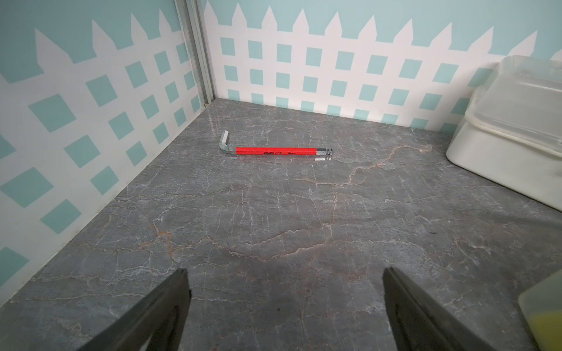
how far do I still have to push forward to be even with the red-sleeved L-shaped hex key
No need to be exact.
approx. 0.22 m
what sideways move puts the gripper in line with the red-sleeved L-shaped hex key? No need to be exact.
left: 0.07 m
